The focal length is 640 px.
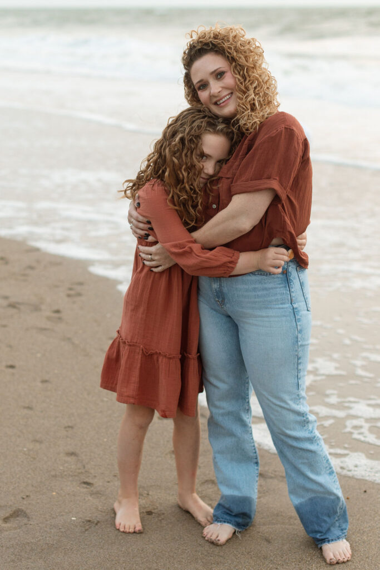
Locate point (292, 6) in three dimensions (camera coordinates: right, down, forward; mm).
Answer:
(7844, -21178, 48594)

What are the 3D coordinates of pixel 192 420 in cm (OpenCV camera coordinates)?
(1, 56, 263)

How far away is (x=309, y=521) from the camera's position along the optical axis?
7.98 ft

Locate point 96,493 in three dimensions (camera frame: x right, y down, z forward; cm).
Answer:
(-41, 90, 277)

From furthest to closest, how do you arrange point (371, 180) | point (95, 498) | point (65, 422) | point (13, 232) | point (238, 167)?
point (371, 180)
point (13, 232)
point (65, 422)
point (95, 498)
point (238, 167)

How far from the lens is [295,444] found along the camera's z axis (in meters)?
2.36

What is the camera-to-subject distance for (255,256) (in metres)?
2.24

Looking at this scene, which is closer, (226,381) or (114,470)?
(226,381)

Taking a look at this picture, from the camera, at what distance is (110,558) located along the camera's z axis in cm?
237

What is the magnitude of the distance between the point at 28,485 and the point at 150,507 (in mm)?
534

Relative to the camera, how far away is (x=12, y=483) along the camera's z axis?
2.75m

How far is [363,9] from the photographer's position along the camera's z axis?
118 ft

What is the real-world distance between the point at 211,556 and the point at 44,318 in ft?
7.87

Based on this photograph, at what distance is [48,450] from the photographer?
302 cm

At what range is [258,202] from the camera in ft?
7.03

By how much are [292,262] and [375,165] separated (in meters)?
7.18

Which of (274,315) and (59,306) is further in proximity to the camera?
(59,306)

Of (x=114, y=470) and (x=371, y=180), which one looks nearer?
(x=114, y=470)

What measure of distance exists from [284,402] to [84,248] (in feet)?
12.9

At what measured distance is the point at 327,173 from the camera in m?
8.76

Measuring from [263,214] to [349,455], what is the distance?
4.95 ft

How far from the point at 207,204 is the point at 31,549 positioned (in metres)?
1.43

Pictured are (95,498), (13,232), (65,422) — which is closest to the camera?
(95,498)
